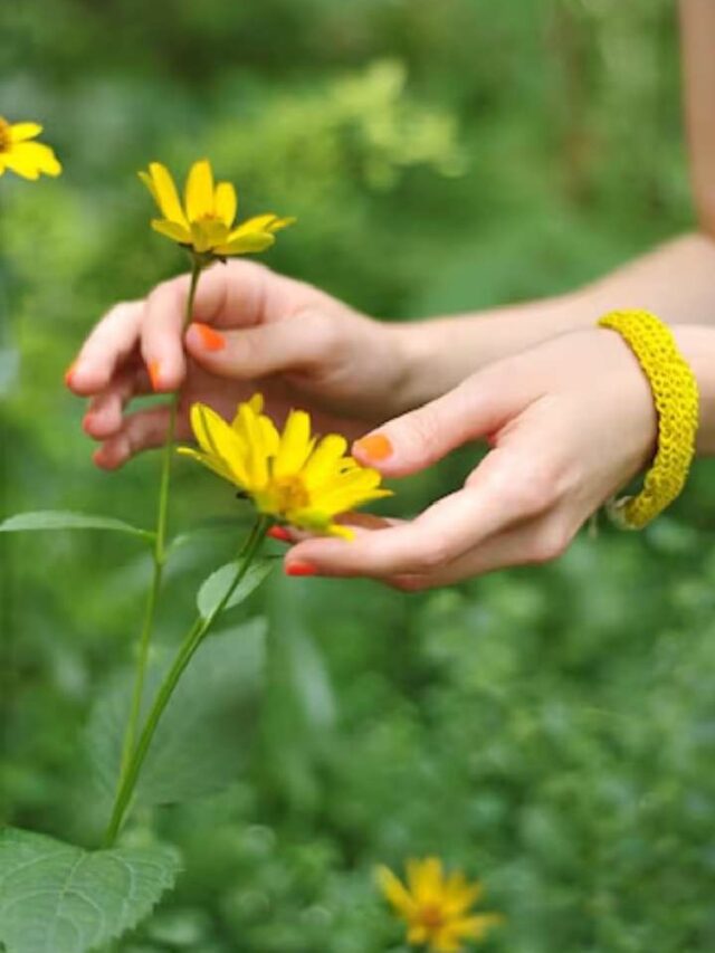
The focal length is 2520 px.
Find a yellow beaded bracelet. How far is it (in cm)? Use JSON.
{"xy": [668, 410], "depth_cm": 99.0}
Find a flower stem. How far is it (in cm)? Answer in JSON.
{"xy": [158, 558], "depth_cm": 90.7}
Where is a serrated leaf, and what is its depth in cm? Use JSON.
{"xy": [188, 720], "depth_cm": 100.0}
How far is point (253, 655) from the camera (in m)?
1.02
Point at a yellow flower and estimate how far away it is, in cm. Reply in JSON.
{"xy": [284, 466], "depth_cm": 83.9}
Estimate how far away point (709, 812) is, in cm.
117.2
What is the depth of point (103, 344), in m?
1.04
